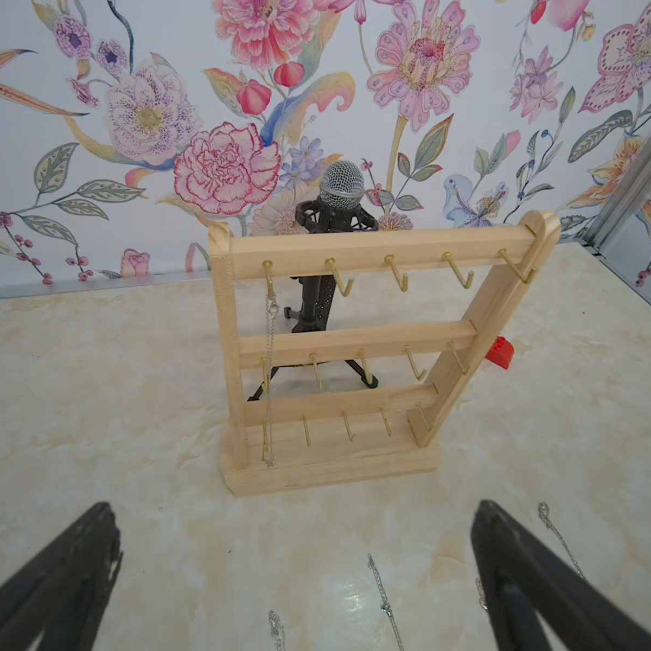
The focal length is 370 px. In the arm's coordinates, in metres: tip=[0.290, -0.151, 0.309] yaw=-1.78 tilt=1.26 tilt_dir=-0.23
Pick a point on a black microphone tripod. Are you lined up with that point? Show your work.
Black microphone tripod: at (320, 218)
Where the gripper would land, going straight down: below the image
Offset right in the image ≈ 0.035 m
Offset up in the image ≈ 0.327 m
Image right, in the arm's axes = (cos(yaw), sin(yaw)) = (cos(-1.78), sin(-1.78)) = (-0.208, -0.978)
Image up, in the arm's axes = (-sin(yaw), cos(yaw)) = (0.978, -0.208)
Move = offset right × image right + offset up × image up = 0.035 × (-0.208, -0.978) + 0.327 × (0.978, -0.208) = (0.313, -0.102) m
New position = tip + move = (0.290, -0.151) + (0.313, -0.102) = (0.603, -0.253) m
Length of the move = √(0.313² + (-0.102)²) = 0.329 m
Lined up (within 0.02 m)? 0.329 ≥ 0.02, so no
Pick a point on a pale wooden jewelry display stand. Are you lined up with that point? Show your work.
Pale wooden jewelry display stand: at (364, 441)
Where the gripper would land, going straight down: below the image
Offset right in the image ≈ 0.095 m
Offset up in the image ≈ 0.172 m
Image right, in the arm's axes = (cos(yaw), sin(yaw)) = (cos(-1.78), sin(-1.78)) = (-0.208, -0.978)
Image up, in the arm's axes = (-sin(yaw), cos(yaw)) = (0.978, -0.208)
Move = offset right × image right + offset up × image up = 0.095 × (-0.208, -0.978) + 0.172 × (0.978, -0.208) = (0.148, -0.129) m
New position = tip + move = (0.290, -0.151) + (0.148, -0.129) = (0.438, -0.280) m
Length of the move = √(0.148² + (-0.129)²) = 0.196 m
Lined up (within 0.02 m)? 0.196 ≥ 0.02, so no
